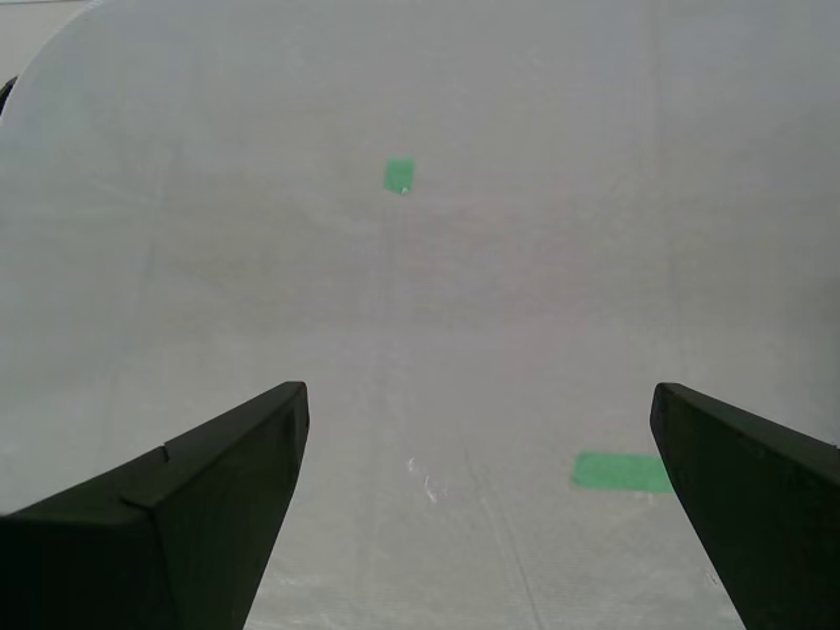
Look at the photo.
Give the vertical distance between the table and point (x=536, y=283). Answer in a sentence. Relative to the table, the height of point (x=536, y=283) is 0.00 m.
